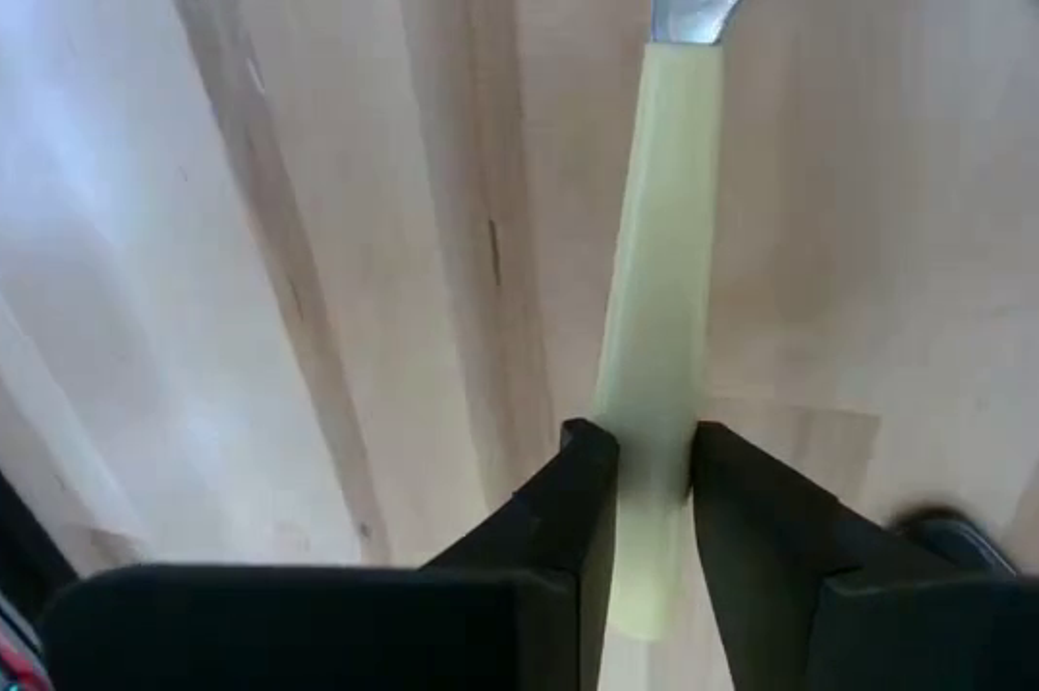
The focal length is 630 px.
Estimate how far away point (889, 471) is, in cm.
12.7
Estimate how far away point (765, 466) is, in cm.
8.4
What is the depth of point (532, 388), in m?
0.137
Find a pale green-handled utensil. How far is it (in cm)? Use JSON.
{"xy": [647, 400], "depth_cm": 9.8}
